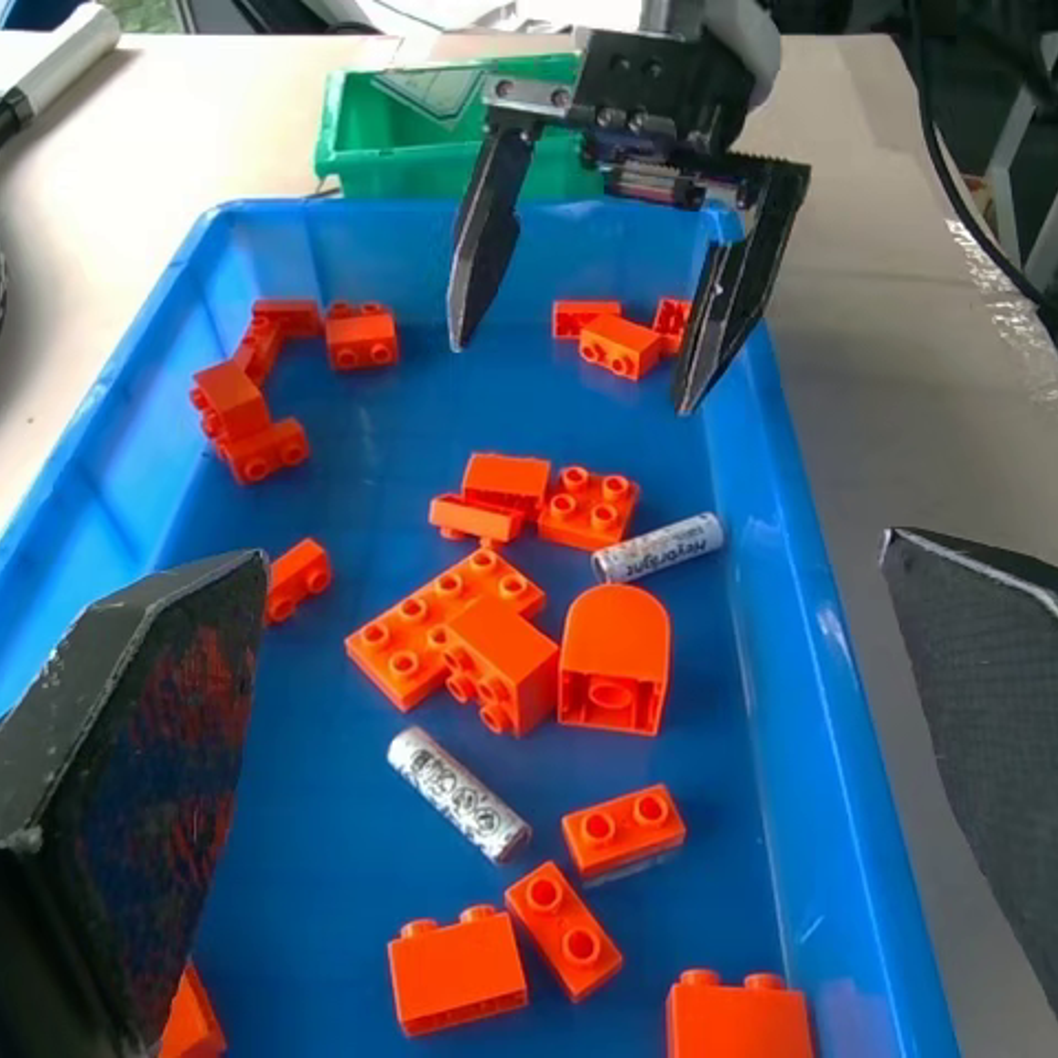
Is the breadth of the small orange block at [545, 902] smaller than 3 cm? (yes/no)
Yes.
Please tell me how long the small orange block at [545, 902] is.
2.9 cm.
